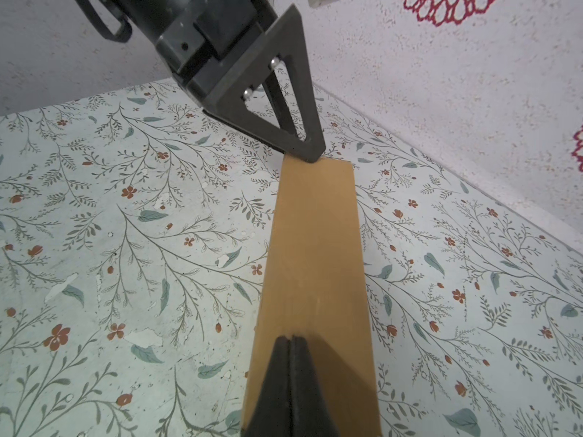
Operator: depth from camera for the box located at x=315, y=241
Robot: roughly 14 cm
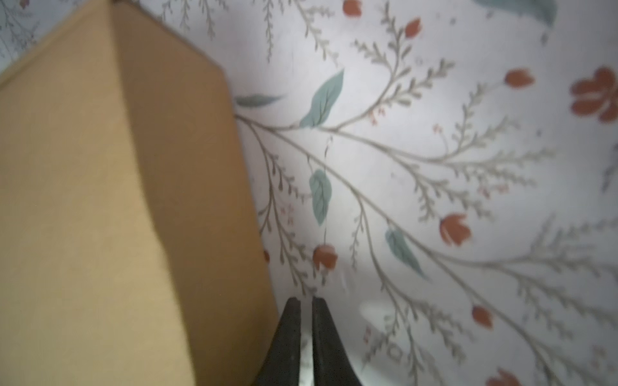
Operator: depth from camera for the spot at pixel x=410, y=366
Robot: roughly 9 cm
